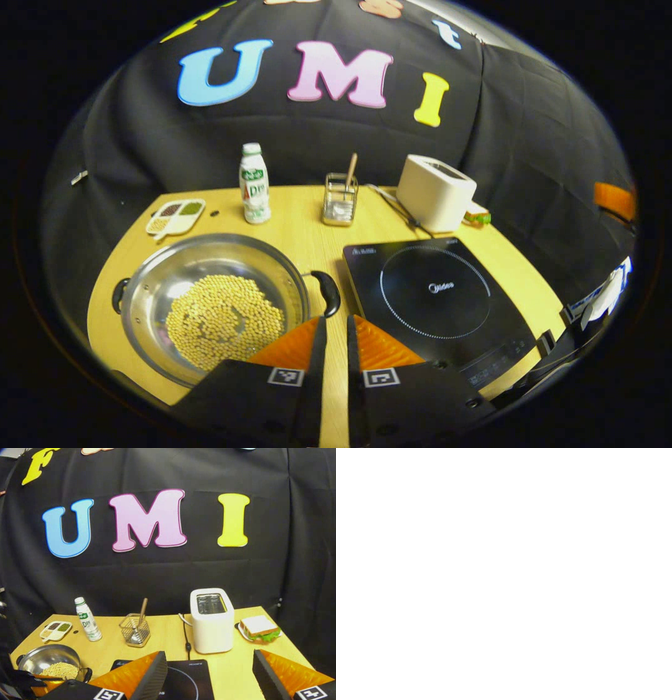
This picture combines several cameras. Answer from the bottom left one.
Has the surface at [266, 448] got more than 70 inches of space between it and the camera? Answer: no
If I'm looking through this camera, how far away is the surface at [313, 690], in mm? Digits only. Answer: 46
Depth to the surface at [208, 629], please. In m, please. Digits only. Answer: 0.474
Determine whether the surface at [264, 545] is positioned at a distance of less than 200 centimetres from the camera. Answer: yes
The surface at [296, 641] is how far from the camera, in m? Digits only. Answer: 0.796
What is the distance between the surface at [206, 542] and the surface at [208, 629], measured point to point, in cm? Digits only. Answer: 56.2
